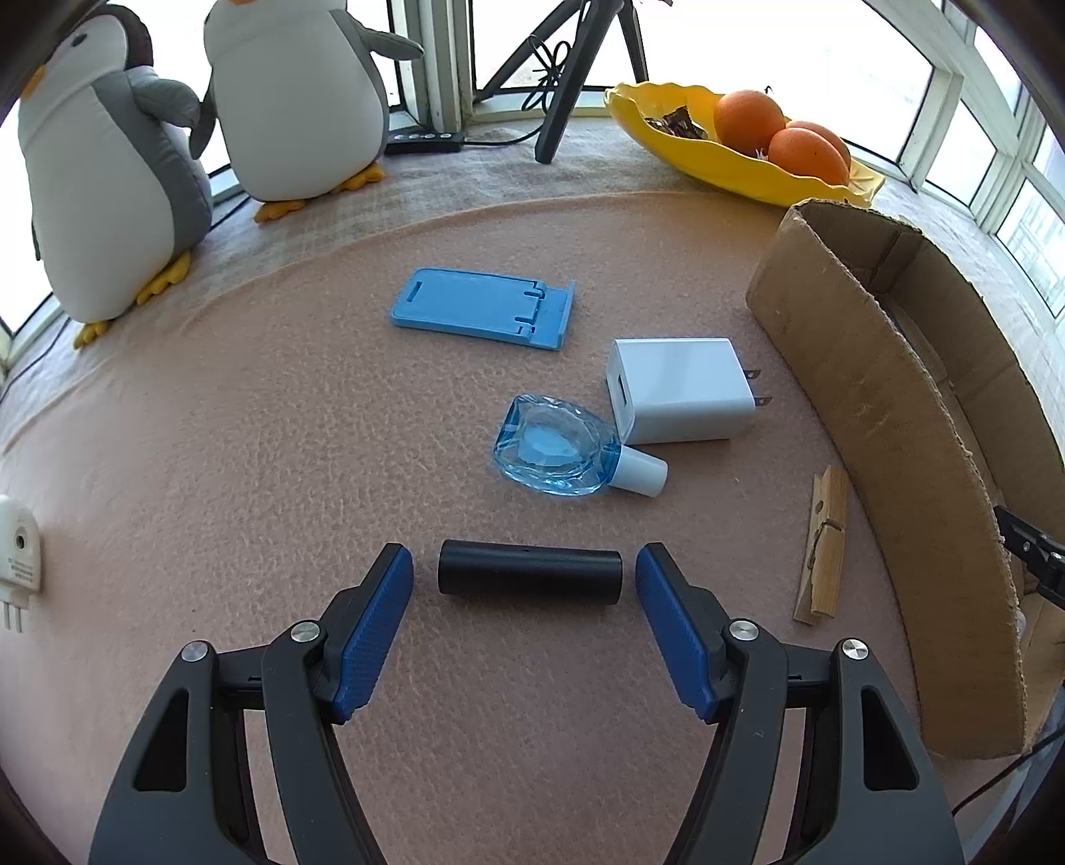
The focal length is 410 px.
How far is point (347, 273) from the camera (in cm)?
18.5
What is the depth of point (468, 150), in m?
0.262
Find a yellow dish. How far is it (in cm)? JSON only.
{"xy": [707, 160], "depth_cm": 18.9}
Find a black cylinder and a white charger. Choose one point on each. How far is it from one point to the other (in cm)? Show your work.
Black cylinder: at (471, 569), depth ~ 10.7 cm
White charger: at (671, 388), depth ~ 12.5 cm
Difference across the image ~ 8.0 cm
Depth difference = 12.5 - 10.7 = 1.8 cm
Straight-line distance = sqrt(difference across the image**2 + depth difference**2) = sqrt(8.0**2 + 1.8**2) = 8.2 cm
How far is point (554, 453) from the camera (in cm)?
12.5
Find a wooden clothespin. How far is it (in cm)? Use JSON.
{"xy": [823, 563], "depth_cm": 10.7}
